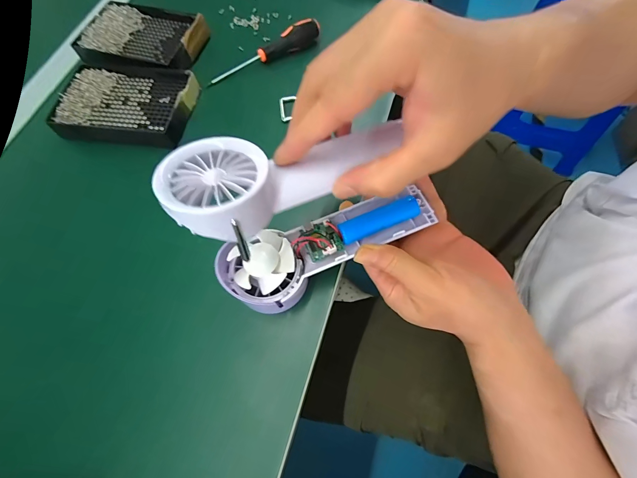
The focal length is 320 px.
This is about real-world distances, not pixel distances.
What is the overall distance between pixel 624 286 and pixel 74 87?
1.883 ft

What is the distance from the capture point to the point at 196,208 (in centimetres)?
16.3

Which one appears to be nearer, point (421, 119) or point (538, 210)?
point (421, 119)

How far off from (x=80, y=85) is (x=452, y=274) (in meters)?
0.430

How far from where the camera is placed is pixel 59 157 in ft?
1.102

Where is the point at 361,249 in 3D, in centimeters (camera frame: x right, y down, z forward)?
(3.3, 0.8, 24.2)

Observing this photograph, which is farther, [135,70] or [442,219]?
[135,70]

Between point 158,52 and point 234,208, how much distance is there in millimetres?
334

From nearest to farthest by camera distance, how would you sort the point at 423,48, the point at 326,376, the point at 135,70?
the point at 423,48
the point at 135,70
the point at 326,376

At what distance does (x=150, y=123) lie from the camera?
0.336 metres

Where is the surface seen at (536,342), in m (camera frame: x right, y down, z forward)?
(0.169, 0.080, 0.247)

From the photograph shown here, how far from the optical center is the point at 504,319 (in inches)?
9.37

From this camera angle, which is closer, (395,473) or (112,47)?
(112,47)

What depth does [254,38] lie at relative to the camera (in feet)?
1.320

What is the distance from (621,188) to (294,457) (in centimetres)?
97.4

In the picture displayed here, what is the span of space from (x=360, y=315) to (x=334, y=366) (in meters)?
0.087

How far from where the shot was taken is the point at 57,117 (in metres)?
0.336

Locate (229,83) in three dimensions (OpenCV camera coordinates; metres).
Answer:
(-0.106, -0.185, 0.378)

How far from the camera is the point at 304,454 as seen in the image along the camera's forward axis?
3.015 ft

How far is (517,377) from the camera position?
240mm

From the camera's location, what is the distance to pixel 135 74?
1.193 feet

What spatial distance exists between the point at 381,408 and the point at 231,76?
42.7cm

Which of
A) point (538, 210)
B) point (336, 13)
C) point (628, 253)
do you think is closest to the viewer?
point (628, 253)
